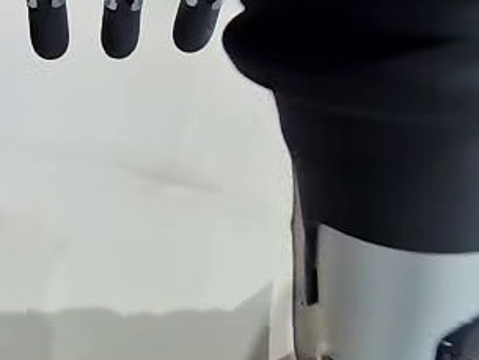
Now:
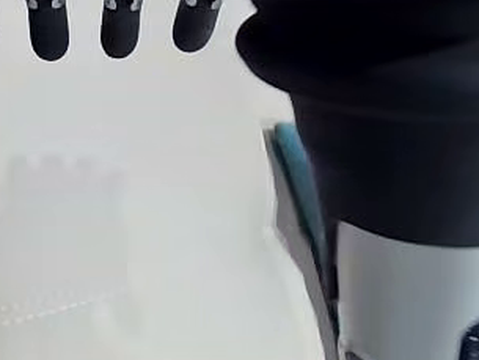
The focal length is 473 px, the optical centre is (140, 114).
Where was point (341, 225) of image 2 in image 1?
on the gripper
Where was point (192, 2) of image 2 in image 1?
on the gripper
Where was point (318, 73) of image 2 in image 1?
on the gripper
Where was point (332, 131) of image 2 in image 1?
on the gripper
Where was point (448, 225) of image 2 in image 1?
on the gripper
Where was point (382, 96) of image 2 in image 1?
on the gripper
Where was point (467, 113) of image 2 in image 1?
on the gripper
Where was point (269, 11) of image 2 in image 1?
on the gripper
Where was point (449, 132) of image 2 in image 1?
on the gripper
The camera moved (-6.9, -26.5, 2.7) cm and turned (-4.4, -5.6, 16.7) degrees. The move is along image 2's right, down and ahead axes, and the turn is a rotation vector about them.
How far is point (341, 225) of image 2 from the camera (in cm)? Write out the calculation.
Match in image 1: it moves with the camera, so can't triangulate
Estimated depth ≈ 6.1 cm
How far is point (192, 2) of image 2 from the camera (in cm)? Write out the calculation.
Match in image 1: it moves with the camera, so can't triangulate
Estimated depth ≈ 14.8 cm
